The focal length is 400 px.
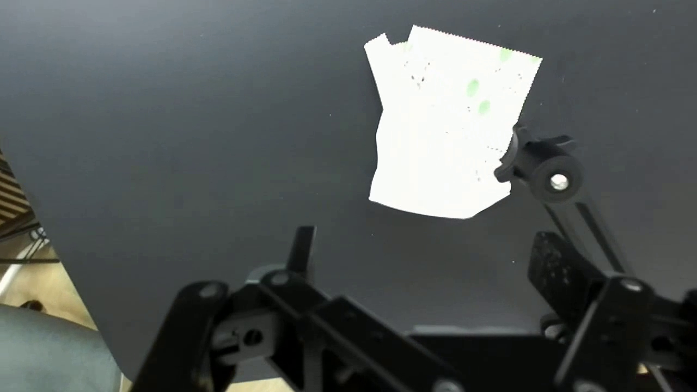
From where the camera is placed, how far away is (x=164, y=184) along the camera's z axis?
464mm

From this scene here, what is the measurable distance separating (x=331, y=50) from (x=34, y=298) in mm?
1701

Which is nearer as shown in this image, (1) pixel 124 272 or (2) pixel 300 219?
(2) pixel 300 219

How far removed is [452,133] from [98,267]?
467 millimetres

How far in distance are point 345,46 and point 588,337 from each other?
36.4 centimetres

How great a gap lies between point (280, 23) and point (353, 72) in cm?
8.5

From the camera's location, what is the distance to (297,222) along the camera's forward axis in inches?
18.58

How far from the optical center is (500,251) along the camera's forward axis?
0.470 metres

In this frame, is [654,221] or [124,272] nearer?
[654,221]

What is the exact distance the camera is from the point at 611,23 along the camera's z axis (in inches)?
14.78

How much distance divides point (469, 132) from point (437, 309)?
0.753 feet

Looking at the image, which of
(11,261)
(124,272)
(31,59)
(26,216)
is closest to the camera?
(31,59)

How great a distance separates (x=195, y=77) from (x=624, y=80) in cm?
43.2

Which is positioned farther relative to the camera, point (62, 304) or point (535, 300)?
point (62, 304)

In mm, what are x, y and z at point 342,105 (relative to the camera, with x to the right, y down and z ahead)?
(-9, -97, 418)

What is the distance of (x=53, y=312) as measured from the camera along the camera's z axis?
1527 mm

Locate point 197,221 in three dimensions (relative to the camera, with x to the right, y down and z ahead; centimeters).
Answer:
(-18.4, 2.8, 48.0)

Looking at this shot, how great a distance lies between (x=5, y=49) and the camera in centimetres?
41.8

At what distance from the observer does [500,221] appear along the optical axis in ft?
1.496

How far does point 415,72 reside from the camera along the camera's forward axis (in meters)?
0.400

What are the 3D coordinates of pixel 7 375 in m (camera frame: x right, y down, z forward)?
(-0.862, 0.446, 1.005)

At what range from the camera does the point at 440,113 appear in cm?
41.1

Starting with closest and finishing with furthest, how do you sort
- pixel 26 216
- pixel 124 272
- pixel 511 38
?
1. pixel 511 38
2. pixel 124 272
3. pixel 26 216
